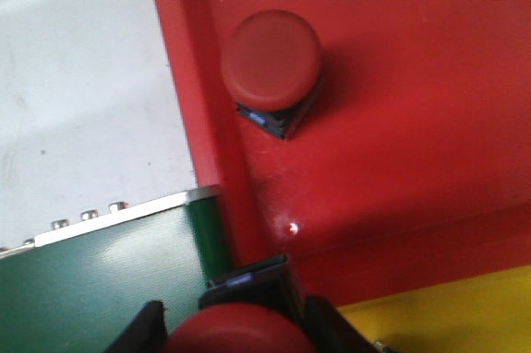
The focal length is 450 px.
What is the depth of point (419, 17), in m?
0.236
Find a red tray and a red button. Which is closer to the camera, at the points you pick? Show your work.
Red tray: pixel (396, 191), depth ≈ 23.6 cm
Red button: pixel (271, 55), depth ≈ 17.3 cm
Comparison: 17.3 < 23.6
Answer: red button
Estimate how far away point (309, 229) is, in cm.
24.3
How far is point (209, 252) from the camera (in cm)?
18.6
